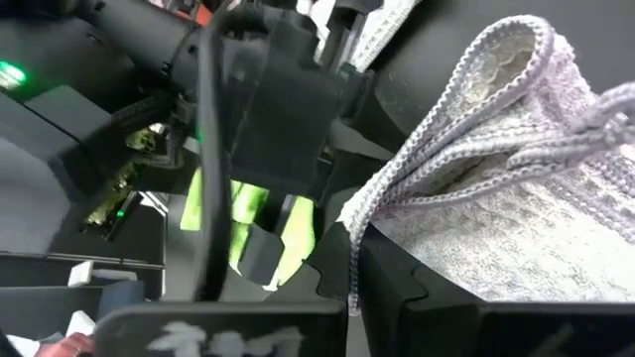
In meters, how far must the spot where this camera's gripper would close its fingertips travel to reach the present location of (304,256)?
0.162

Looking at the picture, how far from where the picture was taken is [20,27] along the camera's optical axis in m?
0.111

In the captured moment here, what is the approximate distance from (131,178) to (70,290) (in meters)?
1.586

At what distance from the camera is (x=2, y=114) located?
0.093 meters

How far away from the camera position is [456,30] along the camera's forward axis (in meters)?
0.226

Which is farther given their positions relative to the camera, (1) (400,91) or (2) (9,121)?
(1) (400,91)

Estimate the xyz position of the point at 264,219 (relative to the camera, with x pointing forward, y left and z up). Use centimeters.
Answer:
(17.9, 3.0, -2.2)

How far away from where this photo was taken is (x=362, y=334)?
217 millimetres

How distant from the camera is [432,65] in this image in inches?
9.17

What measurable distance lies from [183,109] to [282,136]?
0.065 m

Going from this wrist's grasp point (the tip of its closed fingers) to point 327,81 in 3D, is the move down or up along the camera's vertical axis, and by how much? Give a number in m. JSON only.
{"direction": "up", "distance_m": 0.054}

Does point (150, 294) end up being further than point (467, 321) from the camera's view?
Yes

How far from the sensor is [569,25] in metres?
0.175

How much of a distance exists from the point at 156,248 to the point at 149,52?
103.91 inches

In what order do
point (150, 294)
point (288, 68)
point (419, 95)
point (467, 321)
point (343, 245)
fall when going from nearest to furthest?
1. point (467, 321)
2. point (343, 245)
3. point (288, 68)
4. point (419, 95)
5. point (150, 294)

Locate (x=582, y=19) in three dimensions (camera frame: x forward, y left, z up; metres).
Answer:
(0.171, -0.142, 0.087)

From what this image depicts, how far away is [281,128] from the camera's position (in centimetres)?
11.5

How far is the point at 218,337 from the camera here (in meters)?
0.035

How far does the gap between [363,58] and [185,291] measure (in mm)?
349

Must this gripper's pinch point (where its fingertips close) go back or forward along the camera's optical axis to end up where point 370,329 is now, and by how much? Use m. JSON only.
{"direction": "back", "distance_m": 0.028}

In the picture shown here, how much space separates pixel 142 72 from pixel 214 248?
0.350 ft

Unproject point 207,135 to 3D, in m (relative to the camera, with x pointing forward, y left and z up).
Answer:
(0.089, 0.030, 0.012)

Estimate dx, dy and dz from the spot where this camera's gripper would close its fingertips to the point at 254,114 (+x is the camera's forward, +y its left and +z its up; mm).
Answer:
(2, 32, 41)

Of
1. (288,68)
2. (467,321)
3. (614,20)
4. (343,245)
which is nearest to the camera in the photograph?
(467,321)

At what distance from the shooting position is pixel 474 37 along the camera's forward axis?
0.700ft

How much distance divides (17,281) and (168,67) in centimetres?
230.7

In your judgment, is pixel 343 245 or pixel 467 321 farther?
pixel 343 245
